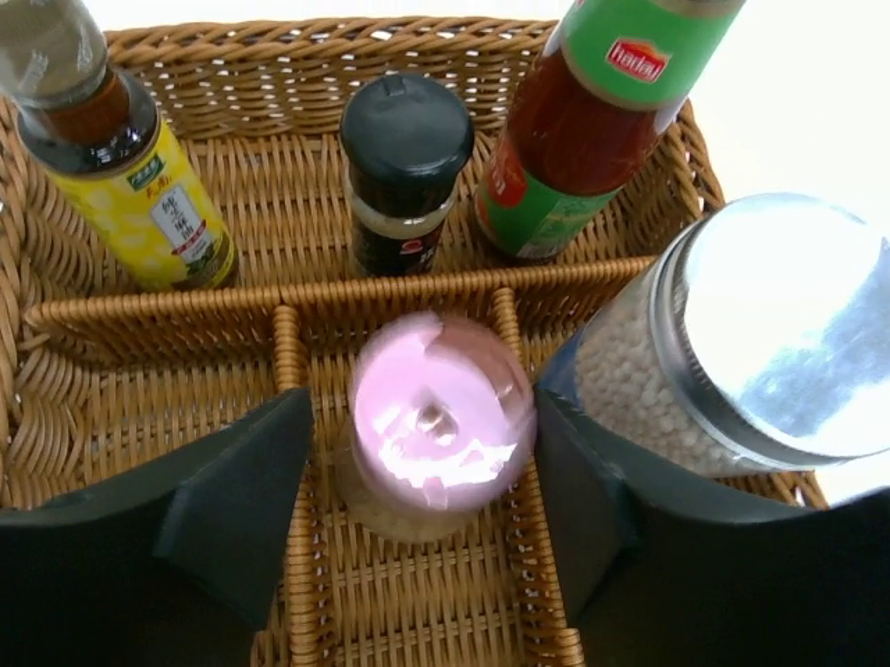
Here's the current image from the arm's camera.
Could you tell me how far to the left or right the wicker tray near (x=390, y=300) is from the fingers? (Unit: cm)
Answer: 1.3 centimetres left
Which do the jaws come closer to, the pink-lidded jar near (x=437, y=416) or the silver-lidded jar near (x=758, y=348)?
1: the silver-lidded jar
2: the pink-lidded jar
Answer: 2: the pink-lidded jar
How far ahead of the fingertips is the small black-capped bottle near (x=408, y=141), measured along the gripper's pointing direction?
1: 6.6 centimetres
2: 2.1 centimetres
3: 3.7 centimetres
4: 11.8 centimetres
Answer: 1: 6.6 centimetres
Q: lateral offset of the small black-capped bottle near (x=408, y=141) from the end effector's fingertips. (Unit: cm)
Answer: 0.3 centimetres left
